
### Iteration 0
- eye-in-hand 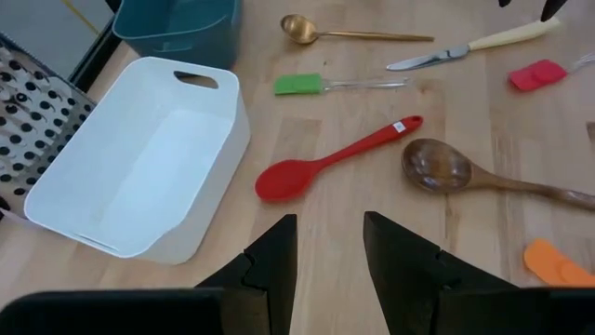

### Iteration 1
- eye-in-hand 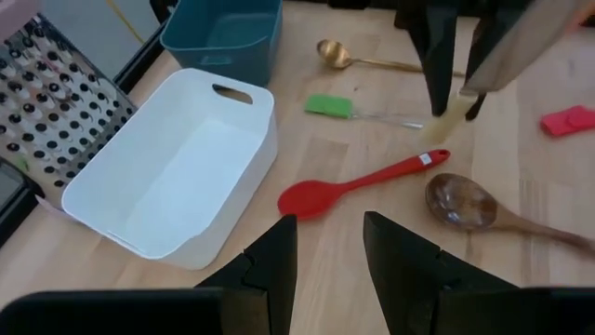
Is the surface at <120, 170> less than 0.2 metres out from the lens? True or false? false
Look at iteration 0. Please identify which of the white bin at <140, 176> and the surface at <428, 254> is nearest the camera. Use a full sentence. When the white bin at <140, 176> and the surface at <428, 254> are compared by distance to the camera, the closer is the surface at <428, 254>.
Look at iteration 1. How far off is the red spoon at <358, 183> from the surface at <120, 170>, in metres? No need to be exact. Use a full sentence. As the crow flies, the surface at <120, 170> to the red spoon at <358, 183> is 0.25 metres.
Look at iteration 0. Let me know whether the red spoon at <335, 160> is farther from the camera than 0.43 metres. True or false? false
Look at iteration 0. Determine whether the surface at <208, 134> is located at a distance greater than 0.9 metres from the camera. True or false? false
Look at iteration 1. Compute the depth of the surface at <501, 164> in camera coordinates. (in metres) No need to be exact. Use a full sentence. The surface at <501, 164> lies at roughly 0.33 metres from the camera.
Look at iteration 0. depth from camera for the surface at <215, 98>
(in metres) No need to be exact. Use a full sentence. The surface at <215, 98> appears at a camera distance of 0.35 metres.
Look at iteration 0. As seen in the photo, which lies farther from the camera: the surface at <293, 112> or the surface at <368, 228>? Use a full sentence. Between the surface at <293, 112> and the surface at <368, 228>, the greater distance from the camera belongs to the surface at <293, 112>.
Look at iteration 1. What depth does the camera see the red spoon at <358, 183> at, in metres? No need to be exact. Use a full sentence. The red spoon at <358, 183> appears at a camera distance of 0.33 metres.
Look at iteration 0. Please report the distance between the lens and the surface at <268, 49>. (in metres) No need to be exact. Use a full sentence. The scene depth at the surface at <268, 49> is 0.43 metres.
